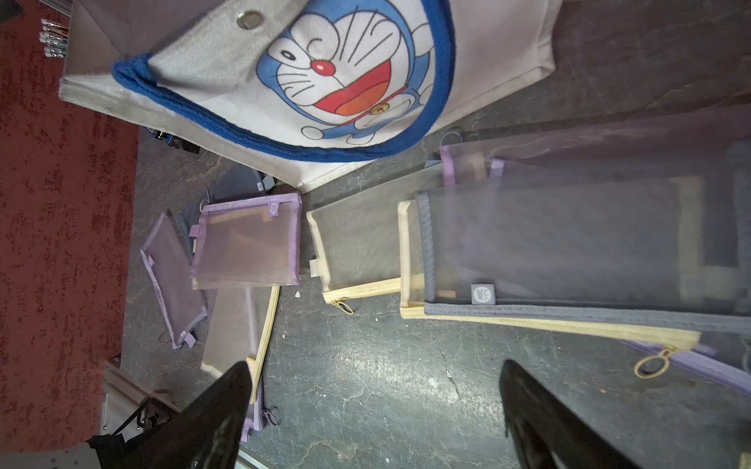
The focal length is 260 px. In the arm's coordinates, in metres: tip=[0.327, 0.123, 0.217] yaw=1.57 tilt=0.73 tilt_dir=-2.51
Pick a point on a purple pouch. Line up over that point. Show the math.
Purple pouch: at (247, 239)
Where the gripper would land: (459, 304)
Gap right in the picture ≈ -0.308 m
Gap up in the picture ≈ 0.067 m
Picture right, in the arm's axes = (cos(yaw), sin(yaw)) = (cos(1.57), sin(1.57)) = (0.001, 1.000)
Picture up, in the arm's axes = (-sin(yaw), cos(yaw)) = (-1.000, 0.001)
Move = gap right × picture right + gap up × picture up = -0.308 × (0.001, 1.000) + 0.067 × (-1.000, 0.001) = (-0.067, -0.308) m
New position = tip + move = (0.327, 0.123) + (-0.067, -0.308) = (0.260, -0.185) m
Distance to move = √((-0.067)² + (-0.308)²) = 0.315 m
Lined up already (within 0.02 m)? 0.315 ≥ 0.02, so no
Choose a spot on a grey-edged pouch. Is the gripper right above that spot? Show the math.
Grey-edged pouch: at (568, 251)
Where the gripper would land: (459, 304)
Gap right in the picture ≈ 0.093 m
Gap up in the picture ≈ 0.048 m
Picture right, in the arm's axes = (cos(yaw), sin(yaw)) = (cos(1.57), sin(1.57)) = (0.001, 1.000)
Picture up, in the arm's axes = (-sin(yaw), cos(yaw)) = (-1.000, 0.001)
Move = gap right × picture right + gap up × picture up = 0.093 × (0.001, 1.000) + 0.048 × (-1.000, 0.001) = (-0.048, 0.093) m
New position = tip + move = (0.327, 0.123) + (-0.048, 0.093) = (0.279, 0.216) m
Distance to move = √((-0.048)² + 0.093²) = 0.105 m
Lined up (within 0.02 m)? 0.105 ≥ 0.02, so no
